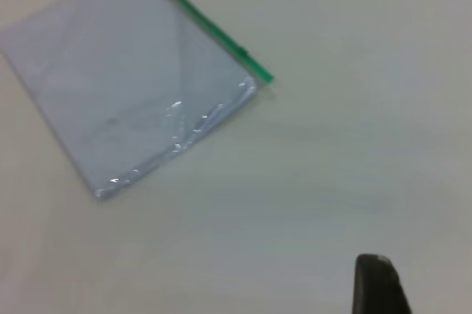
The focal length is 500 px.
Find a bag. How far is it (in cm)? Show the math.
Pixel: (125, 73)
Endpoints: (47, 120), (207, 17)
Size in the image = sqrt((207 - 47)^2 + (120 - 17)^2) = 190 px
True size: about 23.2 cm
Depth = focal length * true size / size in the image = 500 * 23.2 / 190 = 61.1 cm
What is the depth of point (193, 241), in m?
0.503
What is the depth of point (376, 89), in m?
0.568
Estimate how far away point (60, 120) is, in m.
0.595
